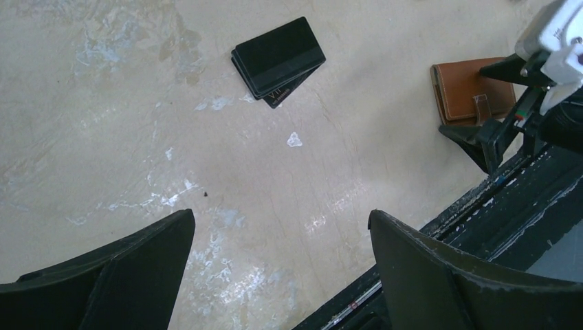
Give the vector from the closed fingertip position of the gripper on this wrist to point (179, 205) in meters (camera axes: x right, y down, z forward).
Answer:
(-0.114, 0.015, 0.161)

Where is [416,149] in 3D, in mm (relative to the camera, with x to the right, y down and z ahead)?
(151, -22, 368)

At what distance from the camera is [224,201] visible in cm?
31.9

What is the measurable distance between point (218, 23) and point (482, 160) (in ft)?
1.064

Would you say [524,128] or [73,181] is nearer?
[524,128]

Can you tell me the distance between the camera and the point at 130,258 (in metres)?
0.089

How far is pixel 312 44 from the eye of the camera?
32.4 cm

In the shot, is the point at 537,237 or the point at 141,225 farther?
the point at 537,237

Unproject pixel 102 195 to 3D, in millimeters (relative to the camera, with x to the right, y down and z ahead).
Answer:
(-194, 28, 294)

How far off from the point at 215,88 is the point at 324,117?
0.125 metres

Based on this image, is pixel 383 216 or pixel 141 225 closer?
pixel 383 216

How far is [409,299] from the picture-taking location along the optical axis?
0.319ft

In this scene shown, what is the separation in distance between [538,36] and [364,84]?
0.171 meters

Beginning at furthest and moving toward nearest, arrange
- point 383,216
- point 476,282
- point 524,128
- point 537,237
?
1. point 537,237
2. point 524,128
3. point 383,216
4. point 476,282

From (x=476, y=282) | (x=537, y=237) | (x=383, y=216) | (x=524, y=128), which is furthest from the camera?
(x=537, y=237)

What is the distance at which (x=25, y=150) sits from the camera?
0.915 feet

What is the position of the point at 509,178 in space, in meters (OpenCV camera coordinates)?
(0.289, 0.015, 0.397)

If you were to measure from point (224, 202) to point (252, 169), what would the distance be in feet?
0.153

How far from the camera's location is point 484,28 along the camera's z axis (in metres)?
0.387

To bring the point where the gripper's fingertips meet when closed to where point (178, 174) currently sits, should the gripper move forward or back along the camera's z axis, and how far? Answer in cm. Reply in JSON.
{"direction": "forward", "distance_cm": 16.0}

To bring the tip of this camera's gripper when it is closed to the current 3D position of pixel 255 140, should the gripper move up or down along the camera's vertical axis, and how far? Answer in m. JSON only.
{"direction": "up", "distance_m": 0.054}

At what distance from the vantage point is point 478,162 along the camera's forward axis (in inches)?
13.19

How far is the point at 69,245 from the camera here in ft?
0.945

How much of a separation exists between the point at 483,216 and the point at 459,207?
3.7 centimetres

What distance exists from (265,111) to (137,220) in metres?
0.174

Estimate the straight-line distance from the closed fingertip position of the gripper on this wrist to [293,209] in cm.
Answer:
18.9

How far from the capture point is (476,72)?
0.365 metres
